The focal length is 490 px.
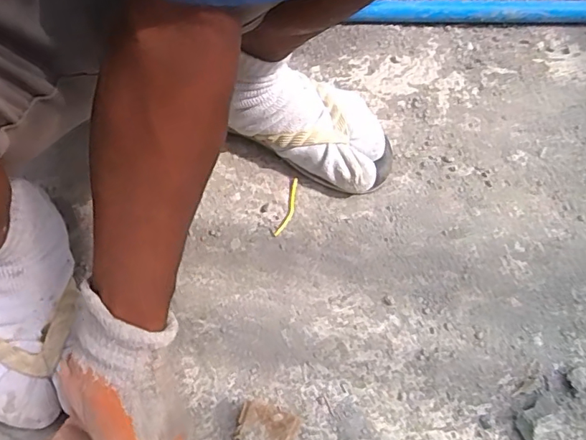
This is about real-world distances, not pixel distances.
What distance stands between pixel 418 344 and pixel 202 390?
0.636 ft

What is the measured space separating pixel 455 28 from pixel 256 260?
0.402 metres

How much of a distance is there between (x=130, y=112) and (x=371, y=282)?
280 millimetres

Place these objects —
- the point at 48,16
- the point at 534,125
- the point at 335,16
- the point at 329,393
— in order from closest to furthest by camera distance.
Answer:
the point at 48,16
the point at 335,16
the point at 329,393
the point at 534,125

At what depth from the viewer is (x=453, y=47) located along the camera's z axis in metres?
0.606

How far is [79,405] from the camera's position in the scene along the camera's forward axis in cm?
31.5

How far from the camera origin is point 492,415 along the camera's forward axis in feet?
1.340

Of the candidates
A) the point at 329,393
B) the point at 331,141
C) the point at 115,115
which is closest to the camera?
the point at 115,115

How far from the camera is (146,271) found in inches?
11.74

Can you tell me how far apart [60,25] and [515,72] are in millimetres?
513

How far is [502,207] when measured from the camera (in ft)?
1.635

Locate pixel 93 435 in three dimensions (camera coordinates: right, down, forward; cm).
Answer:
(-12.5, 13.5, 30.7)

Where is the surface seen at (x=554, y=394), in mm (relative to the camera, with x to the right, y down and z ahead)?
(219, 146, 413)

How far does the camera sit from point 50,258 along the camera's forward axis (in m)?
0.413

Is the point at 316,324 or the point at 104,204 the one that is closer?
the point at 104,204

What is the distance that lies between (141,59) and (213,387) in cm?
28.3

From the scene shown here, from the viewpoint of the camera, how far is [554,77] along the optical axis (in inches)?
22.89

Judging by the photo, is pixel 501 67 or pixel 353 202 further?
pixel 501 67

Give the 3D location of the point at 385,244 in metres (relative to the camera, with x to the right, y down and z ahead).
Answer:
(0.091, 0.024, 0.482)

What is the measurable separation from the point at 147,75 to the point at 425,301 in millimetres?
320

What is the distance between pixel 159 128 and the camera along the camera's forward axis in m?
0.270

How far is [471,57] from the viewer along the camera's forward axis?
0.596 metres
